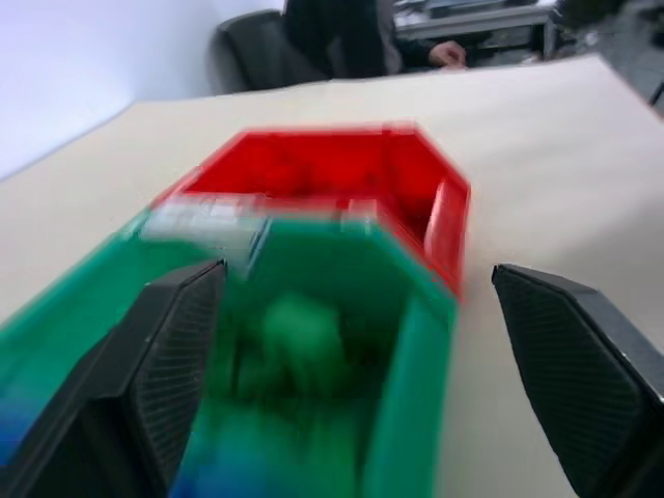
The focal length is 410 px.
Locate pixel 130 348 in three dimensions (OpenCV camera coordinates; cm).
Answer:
(-3.1, 1.5, 6.2)

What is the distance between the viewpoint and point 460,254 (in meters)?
0.233

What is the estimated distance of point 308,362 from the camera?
0.595 ft

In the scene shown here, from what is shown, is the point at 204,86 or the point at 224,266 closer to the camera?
the point at 224,266

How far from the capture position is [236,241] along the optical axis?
209 mm

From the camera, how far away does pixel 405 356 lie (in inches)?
6.15

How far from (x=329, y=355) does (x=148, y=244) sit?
11.1 centimetres

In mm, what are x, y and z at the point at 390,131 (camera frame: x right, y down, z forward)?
(41, -84, 286)

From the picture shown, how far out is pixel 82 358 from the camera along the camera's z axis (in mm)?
61

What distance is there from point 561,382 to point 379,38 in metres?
0.972

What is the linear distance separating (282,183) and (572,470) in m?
0.273

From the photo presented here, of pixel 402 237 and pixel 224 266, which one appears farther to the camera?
pixel 402 237

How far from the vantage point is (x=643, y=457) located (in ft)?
0.191

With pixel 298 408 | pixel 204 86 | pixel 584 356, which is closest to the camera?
pixel 584 356

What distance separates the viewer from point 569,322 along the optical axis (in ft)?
0.237

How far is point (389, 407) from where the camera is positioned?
13.4 cm

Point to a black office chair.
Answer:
(253, 53)

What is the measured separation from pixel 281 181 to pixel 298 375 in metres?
0.171
